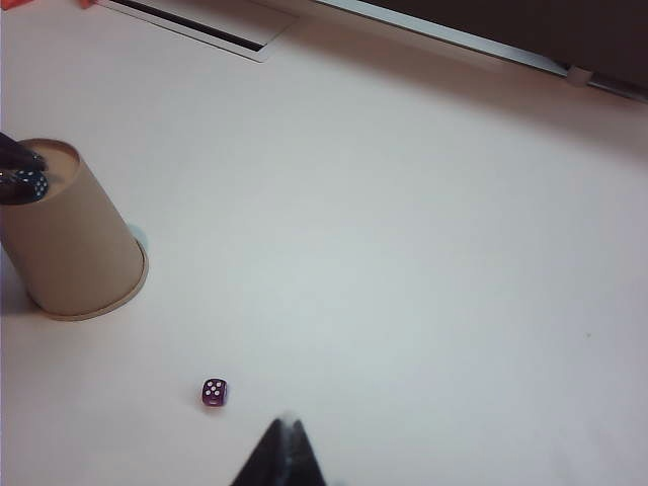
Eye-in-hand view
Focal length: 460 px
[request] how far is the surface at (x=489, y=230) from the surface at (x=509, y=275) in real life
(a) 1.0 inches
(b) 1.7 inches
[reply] b
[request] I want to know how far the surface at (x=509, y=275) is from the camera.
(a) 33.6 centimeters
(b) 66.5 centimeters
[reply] a
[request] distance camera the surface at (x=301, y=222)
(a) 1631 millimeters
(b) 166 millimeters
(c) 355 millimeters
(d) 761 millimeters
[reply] c
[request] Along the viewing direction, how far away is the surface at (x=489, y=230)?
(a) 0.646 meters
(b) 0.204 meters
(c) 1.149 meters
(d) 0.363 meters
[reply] d
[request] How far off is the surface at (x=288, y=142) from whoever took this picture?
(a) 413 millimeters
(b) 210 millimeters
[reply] a
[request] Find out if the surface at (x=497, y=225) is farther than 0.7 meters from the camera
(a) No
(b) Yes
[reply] a
